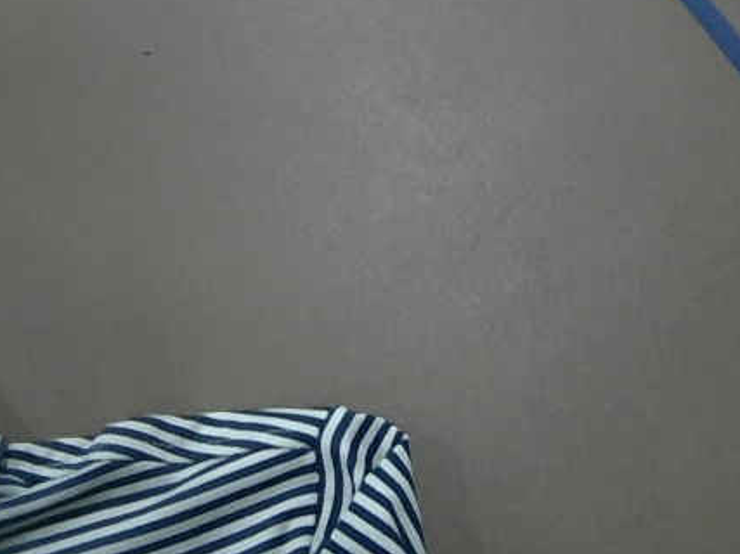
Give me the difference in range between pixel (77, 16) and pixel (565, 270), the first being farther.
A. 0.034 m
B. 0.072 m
B.
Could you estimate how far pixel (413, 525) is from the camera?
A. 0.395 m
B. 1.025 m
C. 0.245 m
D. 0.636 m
C.
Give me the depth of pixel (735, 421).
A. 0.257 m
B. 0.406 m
A.
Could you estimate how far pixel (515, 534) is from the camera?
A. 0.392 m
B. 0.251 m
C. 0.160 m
B.
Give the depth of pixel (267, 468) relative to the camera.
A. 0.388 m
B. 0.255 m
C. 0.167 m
B.
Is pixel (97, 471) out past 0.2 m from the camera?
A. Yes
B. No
A.
